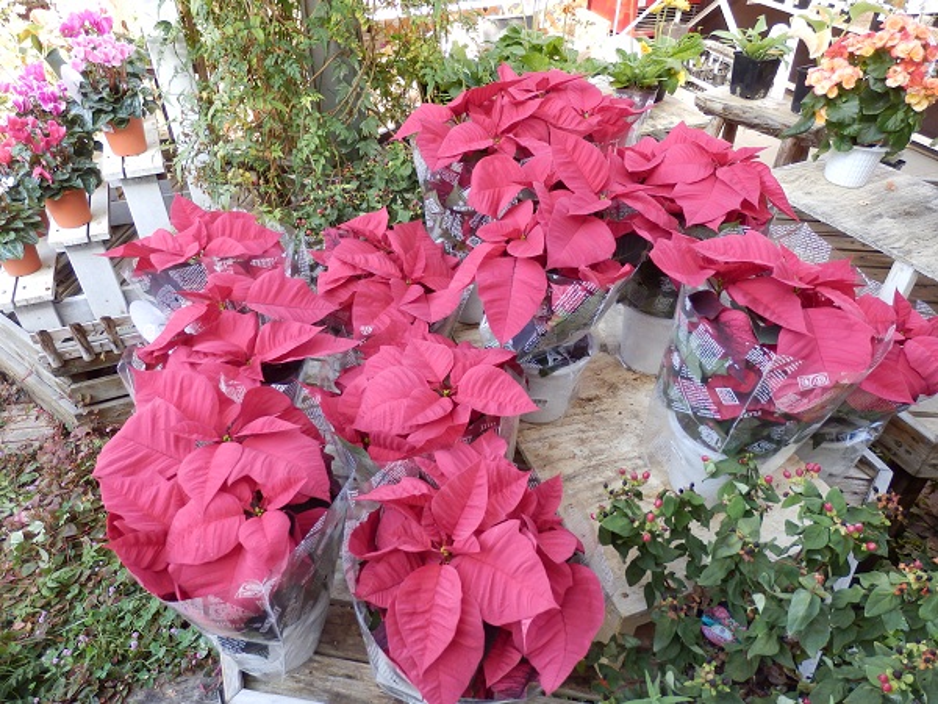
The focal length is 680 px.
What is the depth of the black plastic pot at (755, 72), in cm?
179.4
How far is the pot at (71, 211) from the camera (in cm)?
194.2
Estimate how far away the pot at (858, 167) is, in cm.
185.0
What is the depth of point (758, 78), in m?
1.744
